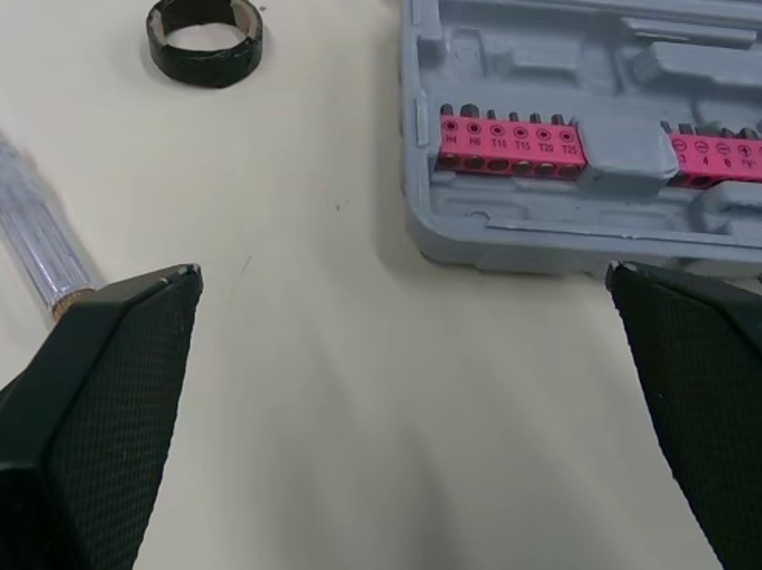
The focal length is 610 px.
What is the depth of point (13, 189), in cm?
18.7
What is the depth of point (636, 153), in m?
0.20
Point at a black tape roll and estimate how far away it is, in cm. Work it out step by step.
Location: (187, 6)
Edge pixels: (145, 25), (262, 48)
Size in the image = sqrt((262 - 145)^2 + (48 - 25)^2) = 119 px
Physical size ≈ 4.2 cm
Distance = focal length * physical size / size in the image = 610 * 4.2 / 119 = 21.5 cm
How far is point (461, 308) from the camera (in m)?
0.18
